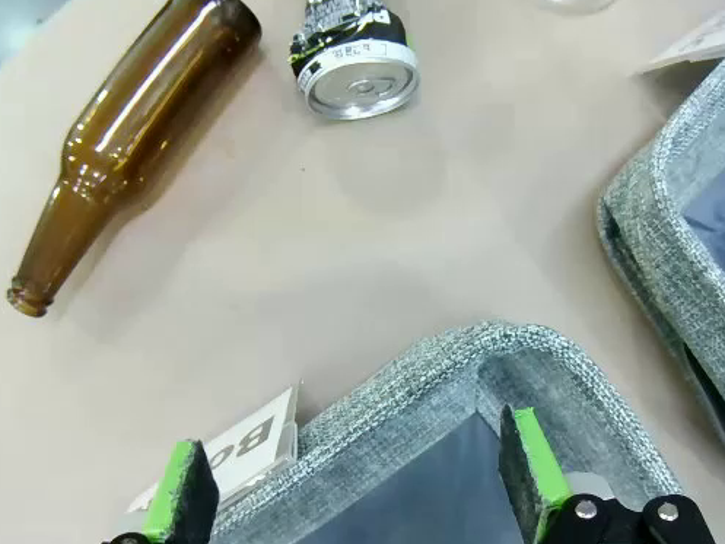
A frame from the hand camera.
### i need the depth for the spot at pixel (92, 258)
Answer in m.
0.271

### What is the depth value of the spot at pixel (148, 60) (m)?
0.231

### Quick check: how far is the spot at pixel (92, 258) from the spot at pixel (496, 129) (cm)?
22.9

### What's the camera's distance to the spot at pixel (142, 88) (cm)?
23.1

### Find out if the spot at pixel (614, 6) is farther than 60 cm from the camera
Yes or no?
No

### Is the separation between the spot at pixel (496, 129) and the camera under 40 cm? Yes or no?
Yes

